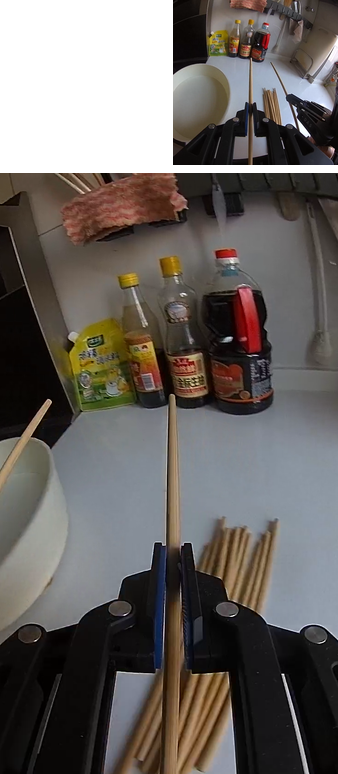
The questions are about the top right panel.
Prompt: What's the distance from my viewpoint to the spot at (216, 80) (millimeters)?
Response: Roughly 284 millimeters

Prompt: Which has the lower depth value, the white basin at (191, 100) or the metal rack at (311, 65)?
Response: The white basin

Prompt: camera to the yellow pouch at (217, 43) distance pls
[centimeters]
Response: Roughly 41.3 centimeters

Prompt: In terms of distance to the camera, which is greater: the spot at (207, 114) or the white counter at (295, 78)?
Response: The white counter at (295, 78)

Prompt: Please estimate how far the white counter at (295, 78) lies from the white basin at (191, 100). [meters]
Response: Roughly 0.572 meters

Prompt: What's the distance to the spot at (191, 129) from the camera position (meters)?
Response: Roughly 0.137 meters

